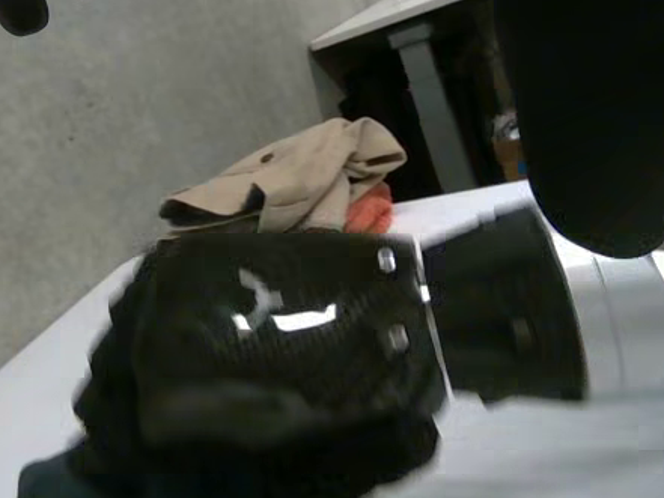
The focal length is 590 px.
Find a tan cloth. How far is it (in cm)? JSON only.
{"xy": [301, 182], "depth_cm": 55.2}
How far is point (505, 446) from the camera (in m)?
0.332
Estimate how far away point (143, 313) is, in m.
0.185
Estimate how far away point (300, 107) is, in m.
1.609
